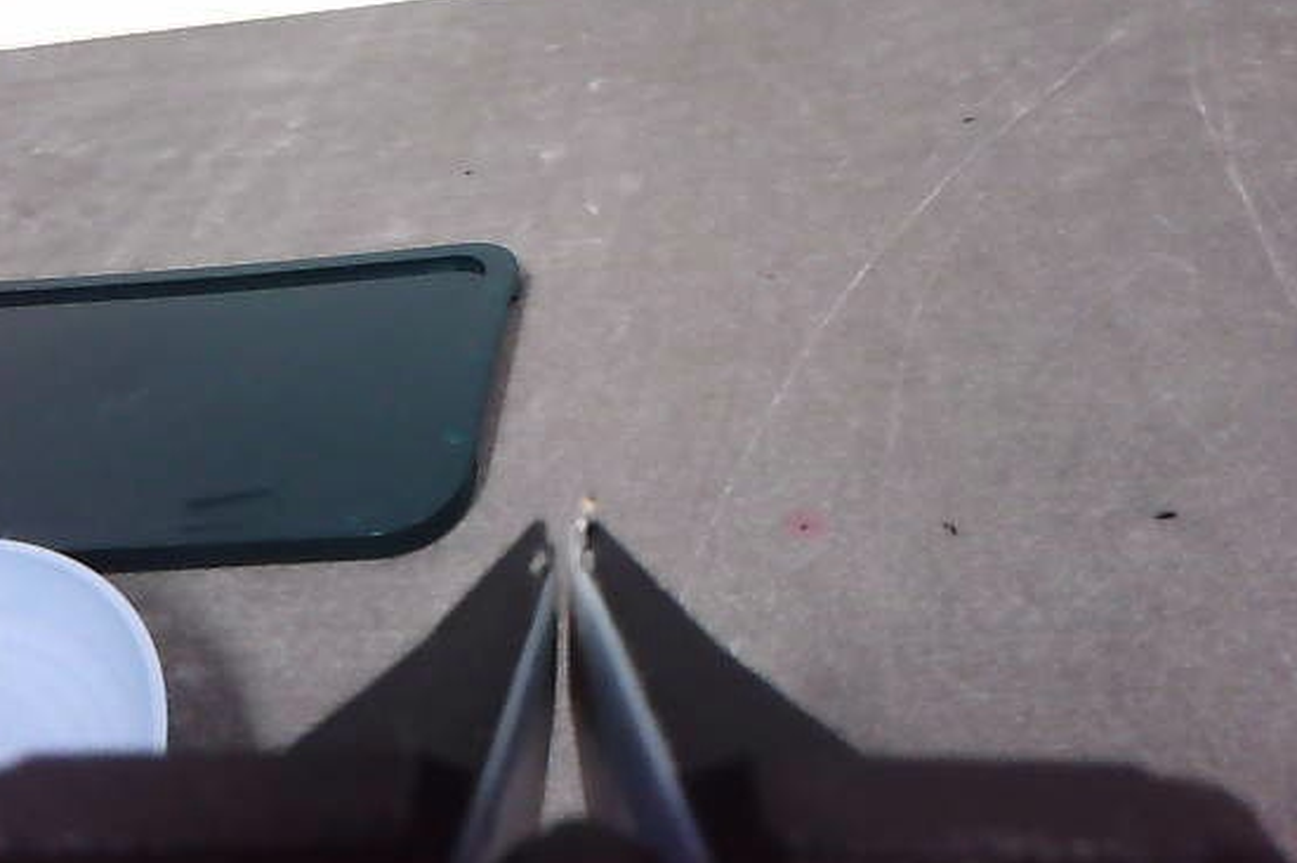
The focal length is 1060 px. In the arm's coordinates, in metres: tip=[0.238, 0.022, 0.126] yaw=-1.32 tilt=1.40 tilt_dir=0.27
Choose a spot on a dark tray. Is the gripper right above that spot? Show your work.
Dark tray: pixel (170, 399)
Spot straight below the gripper: below the image
Offset right in the image ≈ -0.147 m
Offset up in the image ≈ 0.216 m
Image right, in the arm's axes = (cos(yaw), sin(yaw)) = (cos(-1.32), sin(-1.32)) = (0.248, -0.969)
Image up, in the arm's axes = (-sin(yaw), cos(yaw)) = (0.969, 0.248)
Move = offset right * image right + offset up * image up = -0.147 * (0.248, -0.969) + 0.216 * (0.969, 0.248) = (0.173, 0.196) m
Goal = tip + move = (0.238, 0.022) + (0.173, 0.196) = (0.411, 0.218) m
Length of the move = sqrt(0.173^2 + 0.196^2) = 0.261 m
Lined up (within 0.02 m)? 0.261 >= 0.02, so no
